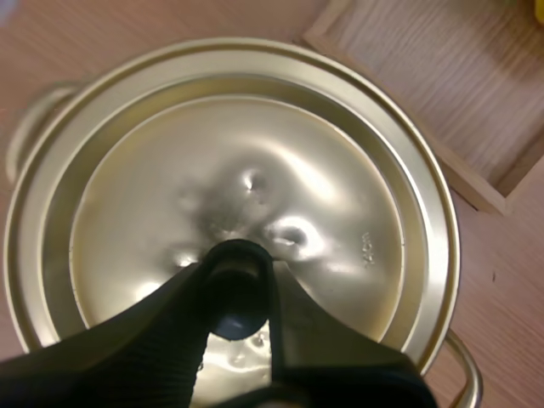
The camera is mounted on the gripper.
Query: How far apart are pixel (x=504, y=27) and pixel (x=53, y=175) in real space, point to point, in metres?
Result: Roughly 0.247 m
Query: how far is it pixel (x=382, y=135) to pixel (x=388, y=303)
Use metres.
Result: Roughly 0.071 m
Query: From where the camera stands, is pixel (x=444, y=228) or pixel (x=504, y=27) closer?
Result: Pixel (x=444, y=228)
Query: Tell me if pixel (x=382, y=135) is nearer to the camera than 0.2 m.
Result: Yes
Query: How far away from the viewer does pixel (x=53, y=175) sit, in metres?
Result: Roughly 0.127 m
